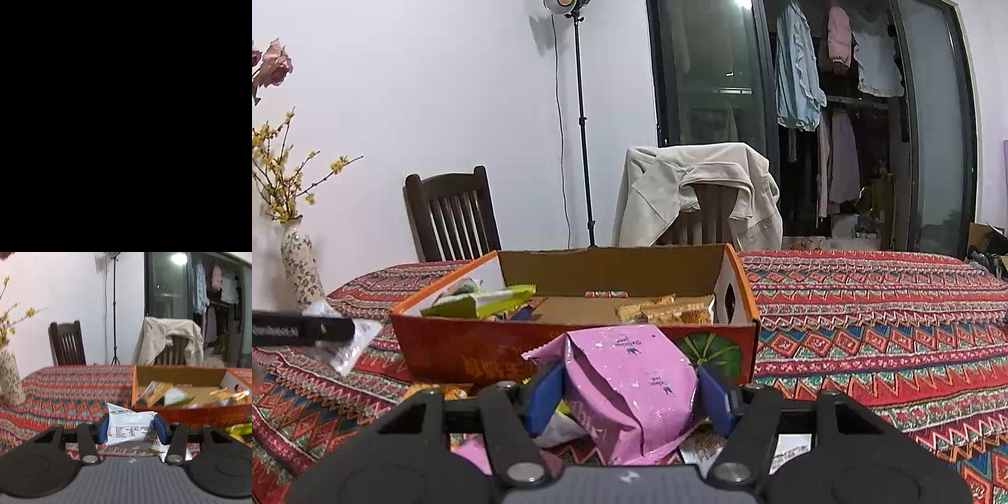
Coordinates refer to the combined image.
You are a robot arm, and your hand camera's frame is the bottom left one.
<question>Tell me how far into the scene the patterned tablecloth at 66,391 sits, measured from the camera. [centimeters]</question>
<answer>43.3</answer>
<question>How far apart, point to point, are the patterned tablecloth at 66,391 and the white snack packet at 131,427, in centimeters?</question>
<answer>35.8</answer>
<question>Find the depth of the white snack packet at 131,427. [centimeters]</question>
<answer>13.3</answer>
